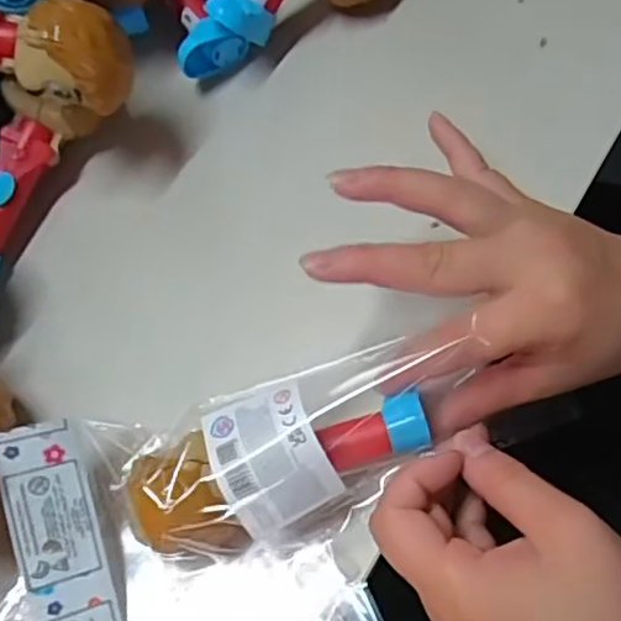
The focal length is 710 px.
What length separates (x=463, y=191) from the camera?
0.927 ft

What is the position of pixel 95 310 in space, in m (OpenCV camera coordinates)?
(-0.097, 0.002, 0.369)

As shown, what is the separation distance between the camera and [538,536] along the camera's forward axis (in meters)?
0.249

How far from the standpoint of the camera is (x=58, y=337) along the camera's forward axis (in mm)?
363

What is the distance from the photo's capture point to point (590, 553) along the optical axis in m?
0.245

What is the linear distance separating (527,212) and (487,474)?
0.109 metres

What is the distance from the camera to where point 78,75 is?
0.331 m

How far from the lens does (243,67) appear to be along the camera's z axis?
407 mm

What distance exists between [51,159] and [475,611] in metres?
0.290

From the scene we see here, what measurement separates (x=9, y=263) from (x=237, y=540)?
18.0 centimetres

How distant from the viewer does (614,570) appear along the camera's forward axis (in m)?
0.242

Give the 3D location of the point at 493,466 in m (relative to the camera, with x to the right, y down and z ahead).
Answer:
(0.074, 0.063, 0.272)

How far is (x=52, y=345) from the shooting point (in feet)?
1.191

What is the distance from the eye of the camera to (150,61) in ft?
1.368

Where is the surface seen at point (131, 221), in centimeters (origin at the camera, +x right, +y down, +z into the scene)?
(-8.3, -4.2, 38.3)
